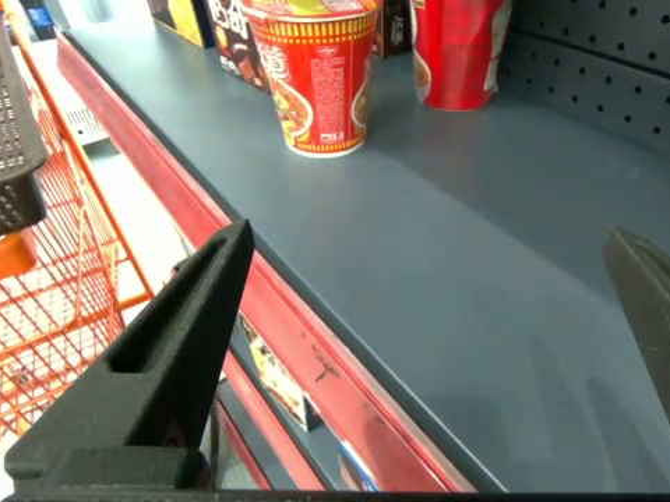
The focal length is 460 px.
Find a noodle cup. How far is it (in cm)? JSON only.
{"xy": [461, 27], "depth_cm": 40.6}
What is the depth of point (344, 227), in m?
0.33
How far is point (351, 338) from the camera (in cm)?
25.9
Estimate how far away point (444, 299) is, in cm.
27.7
